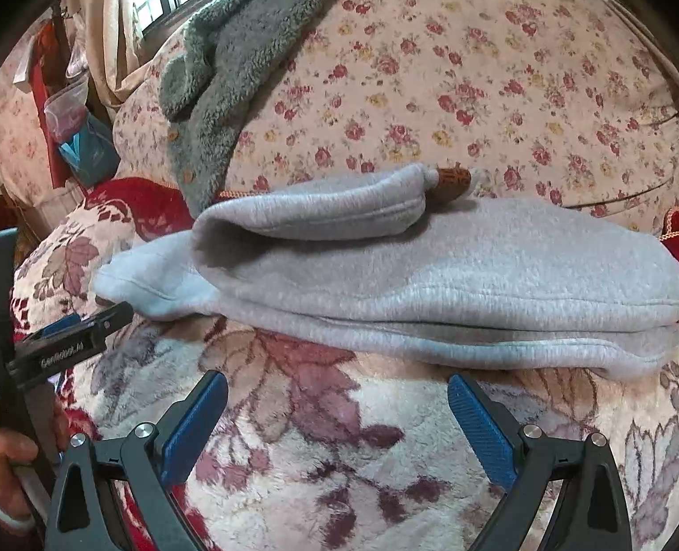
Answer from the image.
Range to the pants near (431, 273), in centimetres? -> 19.5 centimeters or so.
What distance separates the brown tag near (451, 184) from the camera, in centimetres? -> Roughly 21.9 centimeters from the viewpoint.
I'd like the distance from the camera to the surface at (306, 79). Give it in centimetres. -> That's 34.9 centimeters.
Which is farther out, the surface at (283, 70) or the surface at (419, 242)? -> The surface at (283, 70) is farther.
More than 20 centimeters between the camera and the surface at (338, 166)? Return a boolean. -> True
